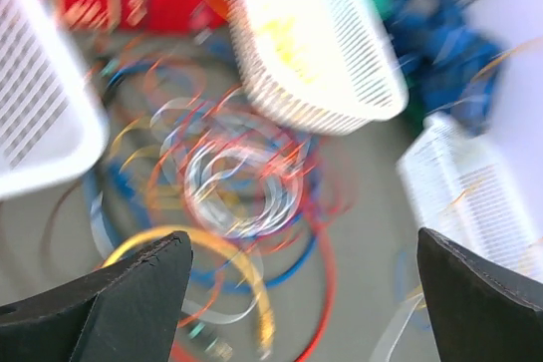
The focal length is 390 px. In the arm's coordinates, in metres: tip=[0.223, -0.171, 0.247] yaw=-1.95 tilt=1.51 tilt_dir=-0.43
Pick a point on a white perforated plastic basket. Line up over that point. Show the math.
White perforated plastic basket: at (41, 124)
Spot straight below the gripper: (110, 351)
Offset right in the image ≈ -0.105 m
Offset up in the image ≈ 0.124 m
Image right, in the arm's axes = (cos(yaw), sin(yaw)) = (cos(-1.95), sin(-1.95)) = (-0.370, -0.929)
Image up, in the arm's axes = (-sin(yaw), cos(yaw)) = (0.929, -0.370)
Move = offset right × image right + offset up × image up = -0.105 × (-0.370, -0.929) + 0.124 × (0.929, -0.370) = (0.154, 0.052) m
New position = tip + move = (0.223, -0.171) + (0.154, 0.052) = (0.377, -0.119) m
Distance to move = √(0.154² + 0.052²) = 0.163 m
Already lined up (within 0.02 m)? 0.163 ≥ 0.02, so no
